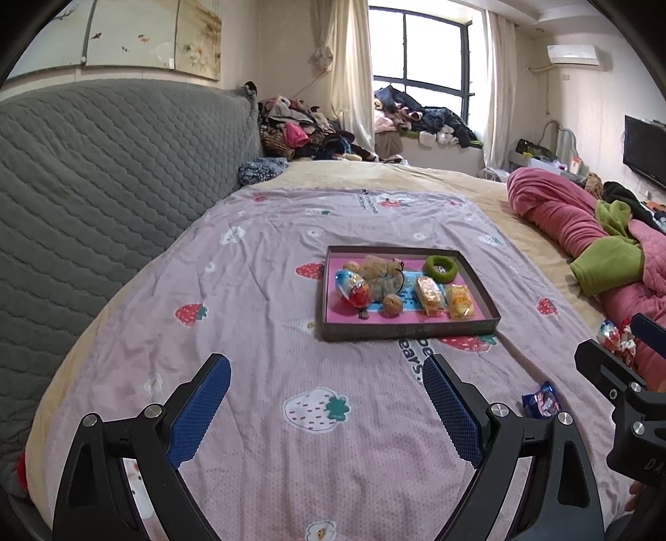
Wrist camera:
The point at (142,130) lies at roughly 50.3 cm from the camera.
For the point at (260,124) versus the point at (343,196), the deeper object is the point at (260,124).
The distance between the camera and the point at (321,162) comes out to 157.9 cm.
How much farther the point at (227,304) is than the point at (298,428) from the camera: 17.2 cm.
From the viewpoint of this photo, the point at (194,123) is 78.1 cm away.
